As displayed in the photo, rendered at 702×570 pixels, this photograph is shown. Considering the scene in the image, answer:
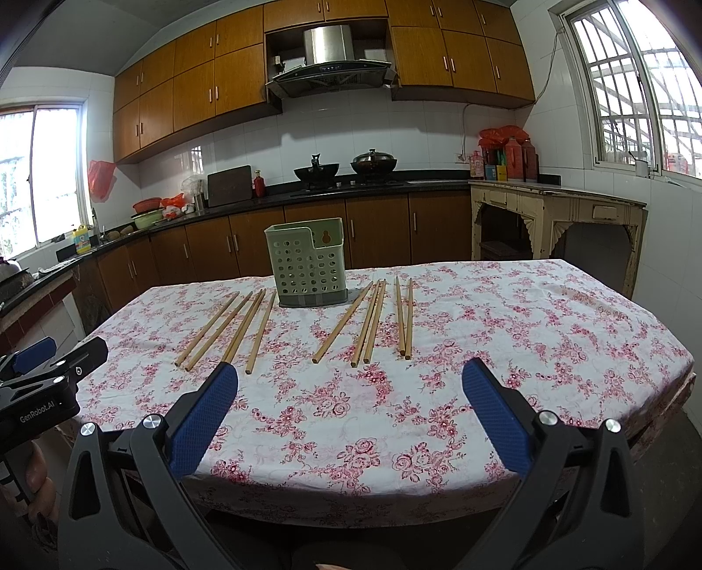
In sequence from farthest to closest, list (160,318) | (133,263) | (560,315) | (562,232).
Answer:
(133,263), (562,232), (160,318), (560,315)

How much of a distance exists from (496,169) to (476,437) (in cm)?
216.5

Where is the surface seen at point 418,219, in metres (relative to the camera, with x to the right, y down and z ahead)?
(0.420, -0.406, 1.609)

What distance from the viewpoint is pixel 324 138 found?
194.3 cm

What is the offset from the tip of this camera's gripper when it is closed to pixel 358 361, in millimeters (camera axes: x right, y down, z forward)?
(9, 60, 203)

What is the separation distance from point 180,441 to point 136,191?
10.097 ft

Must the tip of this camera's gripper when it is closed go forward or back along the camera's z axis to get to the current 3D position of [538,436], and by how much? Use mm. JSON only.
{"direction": "back", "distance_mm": 71}

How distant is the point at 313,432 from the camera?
0.765ft

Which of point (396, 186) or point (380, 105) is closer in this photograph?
point (396, 186)

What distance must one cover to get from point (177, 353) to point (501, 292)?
1.945ft

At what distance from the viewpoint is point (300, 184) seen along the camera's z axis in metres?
2.082

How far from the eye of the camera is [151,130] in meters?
1.531

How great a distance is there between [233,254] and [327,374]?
5.340ft

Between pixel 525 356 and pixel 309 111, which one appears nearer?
pixel 525 356

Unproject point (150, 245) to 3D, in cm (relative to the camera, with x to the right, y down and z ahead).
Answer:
(-155.7, -30.8, 167.0)

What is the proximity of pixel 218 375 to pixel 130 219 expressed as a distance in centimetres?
290.7

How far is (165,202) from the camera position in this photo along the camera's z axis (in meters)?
1.987

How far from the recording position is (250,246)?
5.550 ft

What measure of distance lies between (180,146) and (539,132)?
3.143 meters

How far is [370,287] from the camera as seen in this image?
1.789ft

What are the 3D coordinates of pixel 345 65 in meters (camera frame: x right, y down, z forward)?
(-0.030, -1.435, 1.341)

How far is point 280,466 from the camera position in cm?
19.5

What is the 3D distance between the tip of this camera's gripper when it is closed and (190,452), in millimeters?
86

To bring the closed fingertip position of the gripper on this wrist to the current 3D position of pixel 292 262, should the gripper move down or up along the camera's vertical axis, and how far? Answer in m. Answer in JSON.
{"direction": "up", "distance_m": 0.076}

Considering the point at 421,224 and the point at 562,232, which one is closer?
the point at 562,232

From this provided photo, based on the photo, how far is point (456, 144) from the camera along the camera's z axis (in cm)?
191.5

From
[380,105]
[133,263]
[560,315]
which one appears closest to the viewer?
[560,315]
